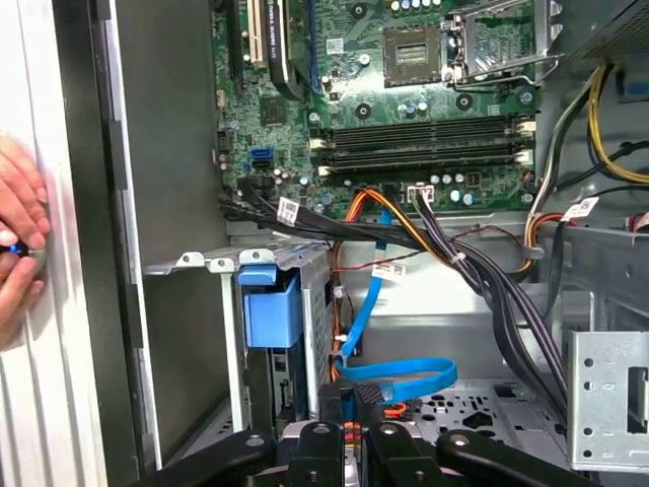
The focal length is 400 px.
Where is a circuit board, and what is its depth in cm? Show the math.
Location: (381, 56)
Endpoints: (220, 113), (536, 101)
Span in the image = sqrt((536 - 220)^2 + (113 - 101)^2) = 316 px
Physical span: about 24.3 cm
Depth = focal length * physical span / span in the image = 400 * 24.3 / 316 = 30.8 cm
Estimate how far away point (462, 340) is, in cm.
33.3
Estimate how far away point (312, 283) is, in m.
0.215
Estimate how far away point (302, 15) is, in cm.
27.8
